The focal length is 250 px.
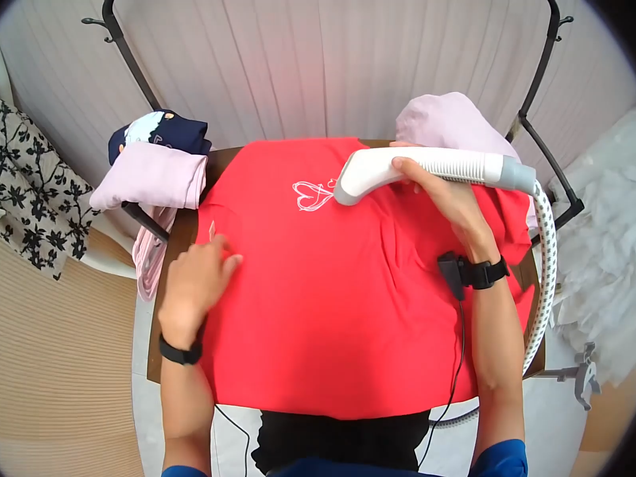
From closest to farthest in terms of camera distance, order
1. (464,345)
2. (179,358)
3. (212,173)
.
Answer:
(179,358) → (464,345) → (212,173)

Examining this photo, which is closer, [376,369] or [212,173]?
[376,369]

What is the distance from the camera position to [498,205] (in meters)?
0.293

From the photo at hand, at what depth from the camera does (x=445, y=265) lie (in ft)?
1.020

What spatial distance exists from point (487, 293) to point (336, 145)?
1.335 feet

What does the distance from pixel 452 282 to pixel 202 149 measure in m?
0.515

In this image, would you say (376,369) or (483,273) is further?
(376,369)

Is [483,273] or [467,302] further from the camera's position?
[467,302]

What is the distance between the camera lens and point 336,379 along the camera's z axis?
0.311m

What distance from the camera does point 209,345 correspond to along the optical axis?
0.341 meters

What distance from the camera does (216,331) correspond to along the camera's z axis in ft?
1.148

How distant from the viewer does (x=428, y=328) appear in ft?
1.104

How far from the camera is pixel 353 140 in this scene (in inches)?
20.10

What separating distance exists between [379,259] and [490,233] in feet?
0.606

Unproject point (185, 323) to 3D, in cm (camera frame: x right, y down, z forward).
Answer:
(-15.2, 9.8, 24.0)

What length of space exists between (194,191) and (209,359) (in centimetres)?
28.7

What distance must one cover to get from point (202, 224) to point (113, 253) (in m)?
0.981

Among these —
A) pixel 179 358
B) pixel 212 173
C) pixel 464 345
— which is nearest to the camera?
pixel 179 358

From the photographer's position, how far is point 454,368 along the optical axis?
0.305 meters

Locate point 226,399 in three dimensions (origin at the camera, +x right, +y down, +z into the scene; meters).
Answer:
(-0.140, 0.253, 0.302)

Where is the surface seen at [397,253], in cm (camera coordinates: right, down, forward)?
(13.0, 2.3, 38.5)

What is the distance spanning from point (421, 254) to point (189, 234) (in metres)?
0.429

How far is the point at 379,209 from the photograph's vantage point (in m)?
0.420
